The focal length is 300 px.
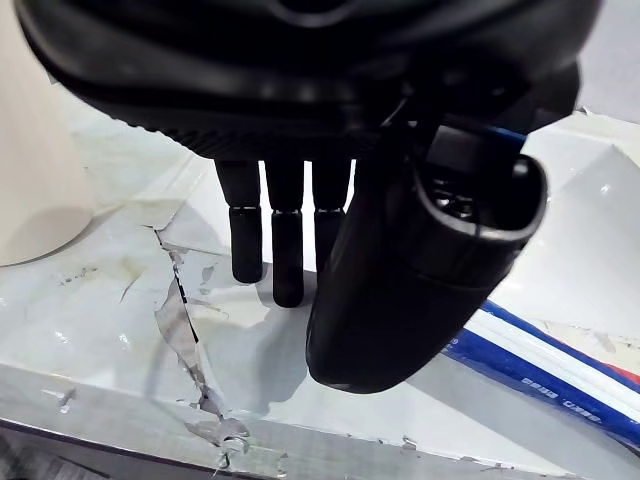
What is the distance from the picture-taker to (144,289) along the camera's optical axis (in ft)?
0.534

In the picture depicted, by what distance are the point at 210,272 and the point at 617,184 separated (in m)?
0.452

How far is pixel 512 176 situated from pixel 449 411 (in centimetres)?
12.5

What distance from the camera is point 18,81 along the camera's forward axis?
0.127 meters

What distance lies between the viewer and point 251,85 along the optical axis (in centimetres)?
4.4

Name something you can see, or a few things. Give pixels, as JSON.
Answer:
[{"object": "tube", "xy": [560, 375]}]

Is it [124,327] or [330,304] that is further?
[124,327]

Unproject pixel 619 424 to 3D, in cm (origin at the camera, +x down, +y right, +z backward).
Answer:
(6.7, 11.2, -11.6)

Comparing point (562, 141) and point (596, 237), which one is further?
point (562, 141)

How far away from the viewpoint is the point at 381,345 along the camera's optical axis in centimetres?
6.3

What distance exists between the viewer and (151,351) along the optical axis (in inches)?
5.55

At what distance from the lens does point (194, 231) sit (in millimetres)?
199

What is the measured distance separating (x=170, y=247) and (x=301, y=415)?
0.412ft

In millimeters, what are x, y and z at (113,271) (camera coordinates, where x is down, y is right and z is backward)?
(11, -121, -169)

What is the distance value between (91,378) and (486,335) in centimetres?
16.7

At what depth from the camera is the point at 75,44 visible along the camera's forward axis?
0.040 m

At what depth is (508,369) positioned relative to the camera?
0.118 metres
